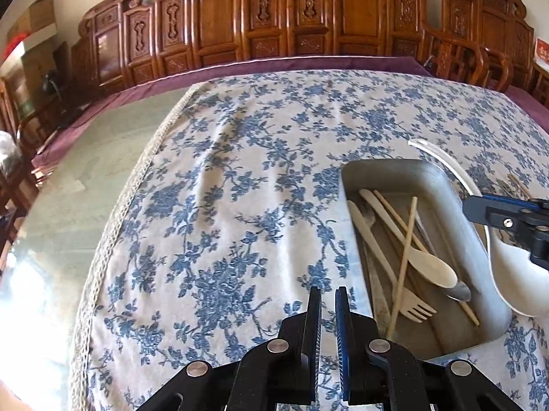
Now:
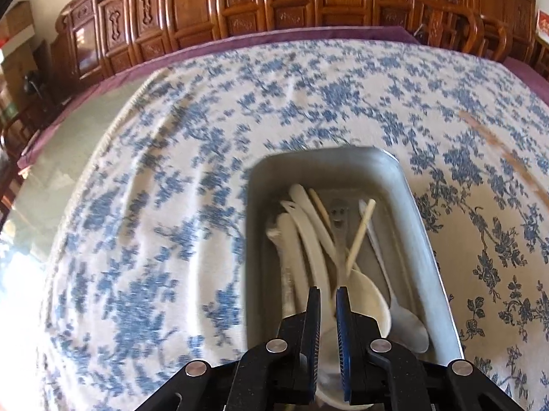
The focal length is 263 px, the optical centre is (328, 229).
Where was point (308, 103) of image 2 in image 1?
[356, 125]
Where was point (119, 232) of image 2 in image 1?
[196, 218]
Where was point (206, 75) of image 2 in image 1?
[252, 92]
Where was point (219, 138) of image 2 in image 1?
[284, 147]
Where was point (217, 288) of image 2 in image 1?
[308, 264]
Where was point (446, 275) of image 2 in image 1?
hidden
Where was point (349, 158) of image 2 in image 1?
[405, 167]
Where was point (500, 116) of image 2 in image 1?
[505, 141]
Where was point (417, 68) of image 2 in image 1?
[435, 99]
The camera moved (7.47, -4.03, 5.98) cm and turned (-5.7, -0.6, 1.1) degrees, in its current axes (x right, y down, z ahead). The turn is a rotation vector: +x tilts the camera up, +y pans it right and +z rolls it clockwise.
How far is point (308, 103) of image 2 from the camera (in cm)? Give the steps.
Match in image 1: (356, 125)
Lens distortion: too large to triangulate
Estimated depth: about 34.0 cm
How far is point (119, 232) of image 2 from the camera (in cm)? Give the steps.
Match in image 1: (196, 218)
Lens distortion: too large to triangulate
Estimated depth: about 22.2 cm
